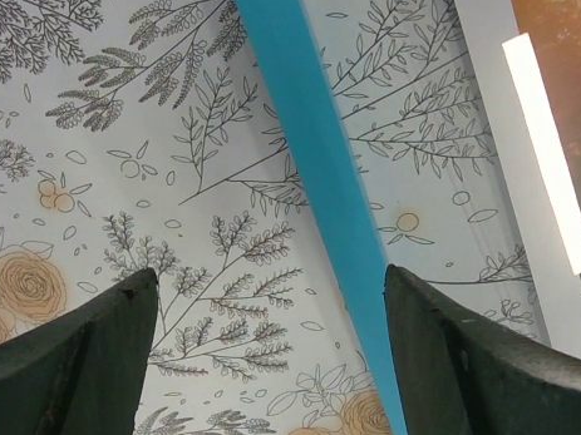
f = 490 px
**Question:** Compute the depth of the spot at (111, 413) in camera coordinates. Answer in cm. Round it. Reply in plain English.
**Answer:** Relative to the camera, the spot at (111, 413) sits at a depth of 11 cm.

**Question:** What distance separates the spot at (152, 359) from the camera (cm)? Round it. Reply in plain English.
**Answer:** The spot at (152, 359) is at a depth of 24 cm.

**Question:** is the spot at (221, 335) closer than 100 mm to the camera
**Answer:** No

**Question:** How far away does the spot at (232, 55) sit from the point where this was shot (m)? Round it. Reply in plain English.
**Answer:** Relative to the camera, the spot at (232, 55) sits at a depth of 0.18 m.

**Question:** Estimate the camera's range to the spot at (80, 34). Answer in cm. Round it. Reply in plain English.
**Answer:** In this image, the depth of the spot at (80, 34) is roughly 19 cm.

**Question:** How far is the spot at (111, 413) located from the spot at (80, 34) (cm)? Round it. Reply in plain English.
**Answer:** As the crow flies, the spot at (111, 413) to the spot at (80, 34) is 15 cm.

